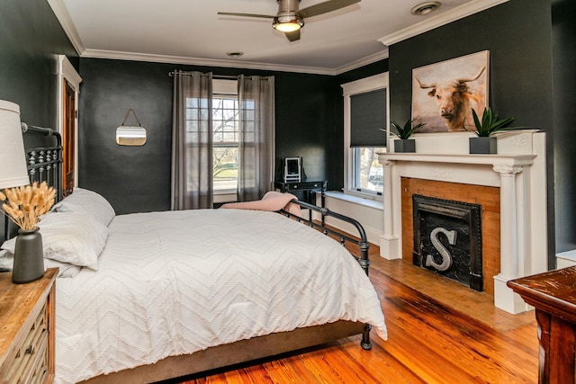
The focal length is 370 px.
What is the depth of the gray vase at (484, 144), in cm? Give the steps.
Edges: (468, 145), (497, 145)
Physical size ≈ 23.5 cm
Size in the image = 497 − 468 = 29 px
Depth = focal length × physical size ÷ size in the image = 370 × 23.5 ÷ 29 = 299.8 cm
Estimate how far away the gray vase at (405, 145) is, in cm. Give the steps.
Edges: (393, 145), (415, 145)
Physical size ≈ 23.3 cm
Size in the image = 415 − 393 = 22 px
Depth = focal length × physical size ÷ size in the image = 370 × 23.3 ÷ 22 = 391.9 cm
